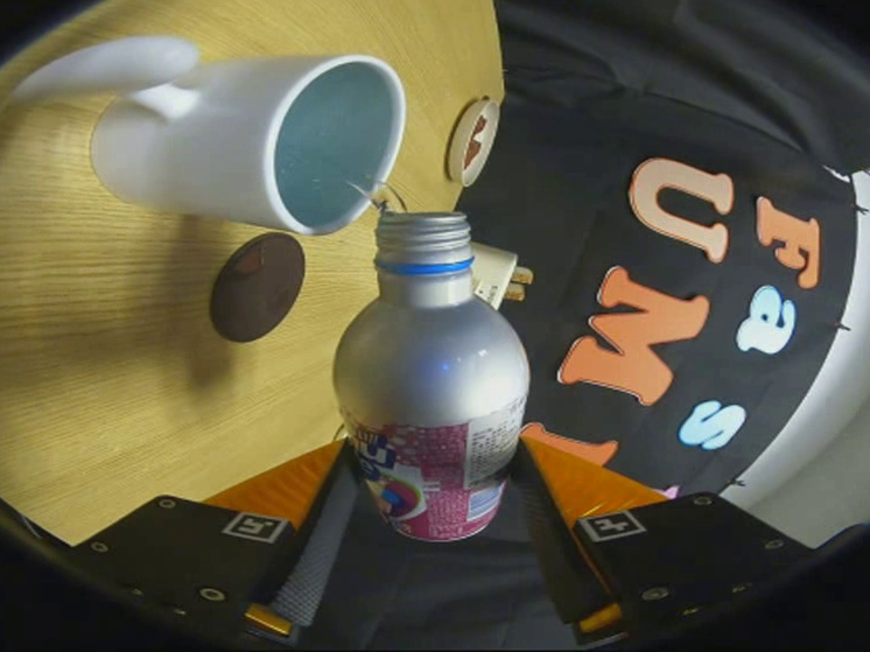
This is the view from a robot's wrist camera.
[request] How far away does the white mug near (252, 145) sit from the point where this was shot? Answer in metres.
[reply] 0.087 metres
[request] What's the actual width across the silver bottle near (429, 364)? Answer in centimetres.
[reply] 6.3 centimetres
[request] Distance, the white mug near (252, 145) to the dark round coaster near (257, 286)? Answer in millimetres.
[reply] 192 millimetres
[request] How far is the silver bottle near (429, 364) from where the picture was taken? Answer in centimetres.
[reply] 10.4 centimetres
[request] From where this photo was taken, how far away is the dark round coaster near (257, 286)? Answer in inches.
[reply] 10.2 inches
